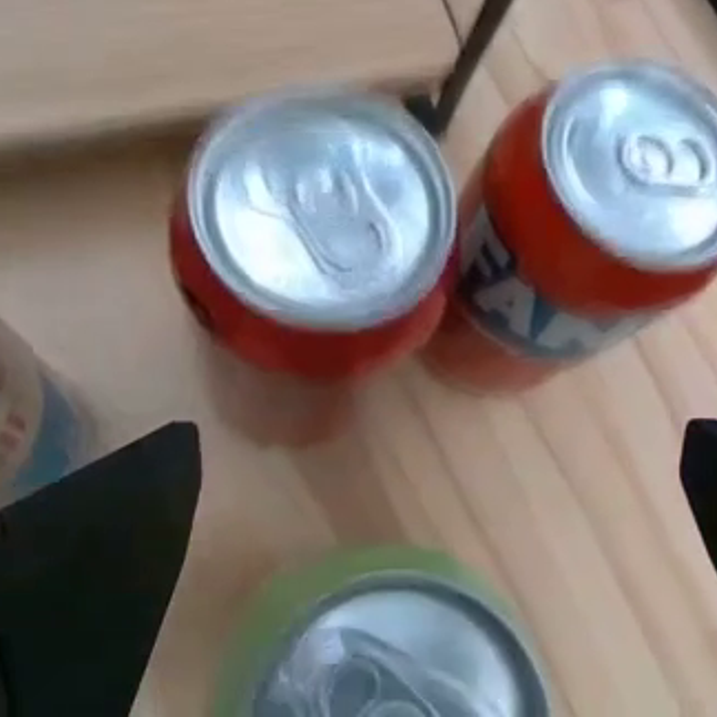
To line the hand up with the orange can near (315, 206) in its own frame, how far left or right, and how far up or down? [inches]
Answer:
left 0.9 inches / up 1.1 inches
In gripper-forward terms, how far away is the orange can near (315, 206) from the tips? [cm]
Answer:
4.1 centimeters
